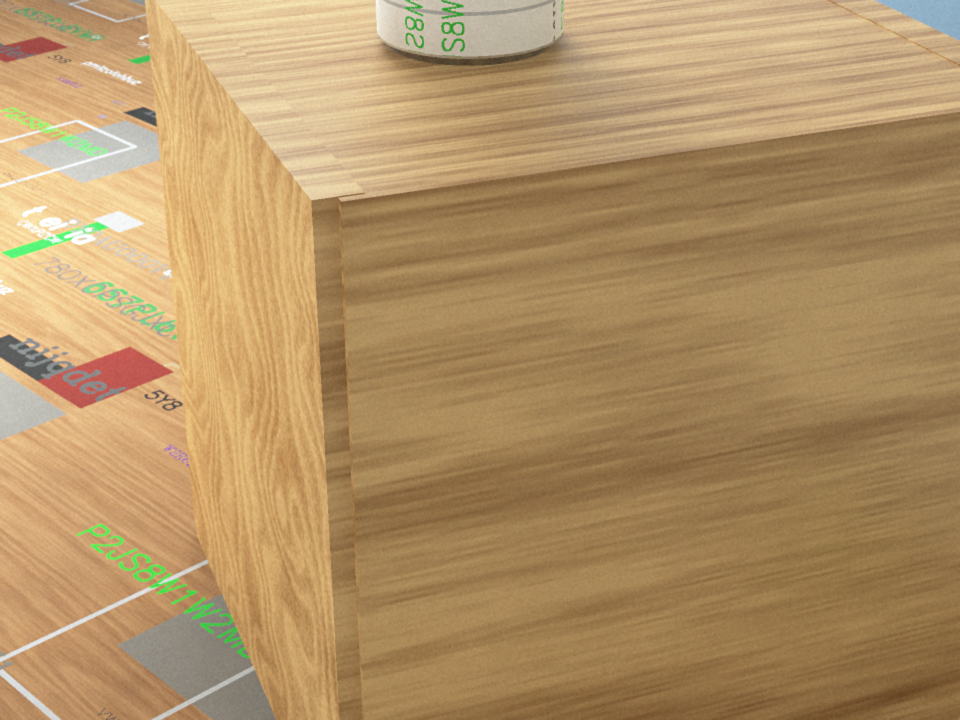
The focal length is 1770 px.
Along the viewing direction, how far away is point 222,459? 79.5 centimeters.
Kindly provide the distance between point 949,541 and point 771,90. 20.4 centimeters.
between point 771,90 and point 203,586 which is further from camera Point 203,586.
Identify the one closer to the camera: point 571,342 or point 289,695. Point 571,342.
